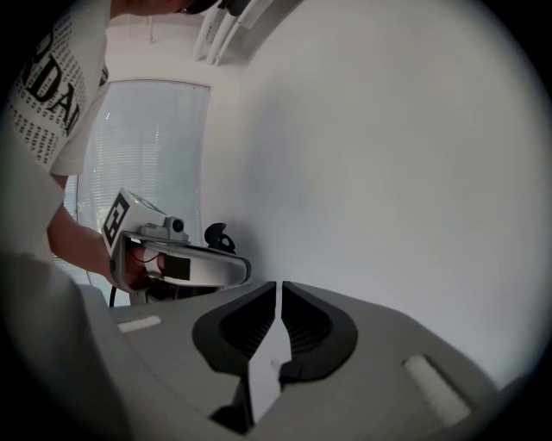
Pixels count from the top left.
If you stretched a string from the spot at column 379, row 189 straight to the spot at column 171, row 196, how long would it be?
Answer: roughly 1320 millimetres
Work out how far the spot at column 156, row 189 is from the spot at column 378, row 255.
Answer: Around 1415 millimetres.
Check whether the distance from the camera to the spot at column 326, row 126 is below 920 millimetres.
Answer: Yep
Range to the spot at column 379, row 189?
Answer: Somewhere near 288 millimetres.
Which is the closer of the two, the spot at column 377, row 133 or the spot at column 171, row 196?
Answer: The spot at column 377, row 133, it seems.
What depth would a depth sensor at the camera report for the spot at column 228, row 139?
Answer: It's 1143 millimetres away.
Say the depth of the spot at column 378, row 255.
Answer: That's 296 millimetres.
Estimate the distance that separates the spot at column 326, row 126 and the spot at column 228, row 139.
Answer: The distance is about 1097 millimetres.
